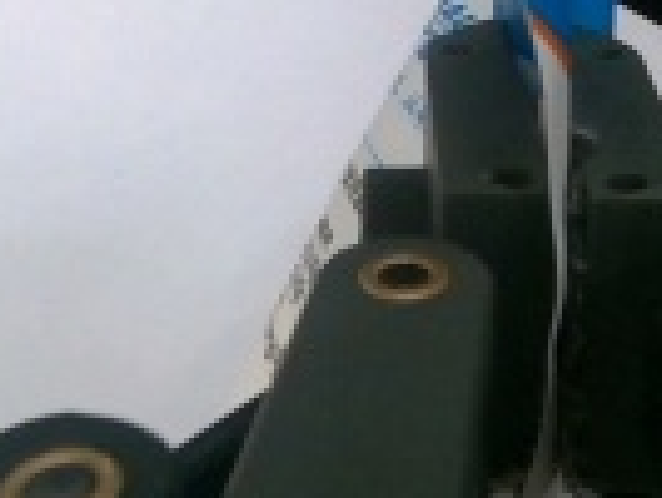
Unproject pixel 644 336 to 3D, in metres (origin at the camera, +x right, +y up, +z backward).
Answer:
(0.026, -0.007, -0.087)

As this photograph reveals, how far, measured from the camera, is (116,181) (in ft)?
1.28

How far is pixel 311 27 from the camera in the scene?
474 millimetres

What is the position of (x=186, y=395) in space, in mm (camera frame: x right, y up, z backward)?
(-41, -42, -332)

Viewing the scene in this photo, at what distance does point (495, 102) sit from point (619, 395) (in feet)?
0.10

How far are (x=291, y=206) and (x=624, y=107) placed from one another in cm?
29.7

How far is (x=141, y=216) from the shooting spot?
14.92 inches

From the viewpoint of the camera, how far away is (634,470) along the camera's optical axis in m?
0.09

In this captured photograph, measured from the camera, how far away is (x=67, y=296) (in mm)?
351

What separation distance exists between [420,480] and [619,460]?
35 millimetres

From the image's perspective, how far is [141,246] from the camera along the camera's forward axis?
36.9cm

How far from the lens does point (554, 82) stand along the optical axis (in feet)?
0.34

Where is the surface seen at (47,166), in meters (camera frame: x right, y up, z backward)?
(-0.098, 0.030, -0.389)

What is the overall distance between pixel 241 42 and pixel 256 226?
0.11 metres

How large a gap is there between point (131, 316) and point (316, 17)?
0.19 meters

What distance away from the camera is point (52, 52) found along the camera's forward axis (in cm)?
43.3

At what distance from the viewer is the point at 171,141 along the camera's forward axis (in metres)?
0.41
